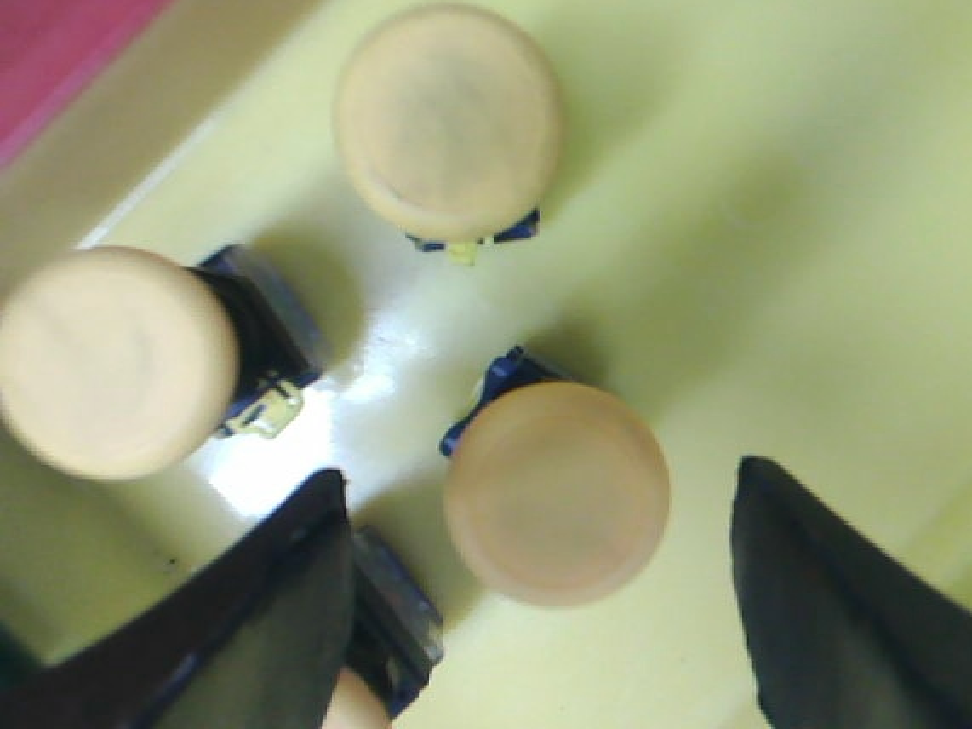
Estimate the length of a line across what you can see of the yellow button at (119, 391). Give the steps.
Real size ≈ 3.8 cm
Edges: (119, 247), (119, 477)
Apparent size = 477 - 247 = 230 px
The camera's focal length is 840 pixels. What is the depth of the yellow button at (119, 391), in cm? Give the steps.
Depth = focal length * real size / apparent size = 840 * 3.8 / 230 = 13.9 cm
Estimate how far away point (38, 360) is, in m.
0.137
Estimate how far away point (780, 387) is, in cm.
21.8
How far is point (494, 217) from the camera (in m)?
0.141
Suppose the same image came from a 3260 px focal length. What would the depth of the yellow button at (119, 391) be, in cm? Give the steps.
Depth = focal length * real size / apparent size = 3260 * 3.8 / 230 = 53.9 cm
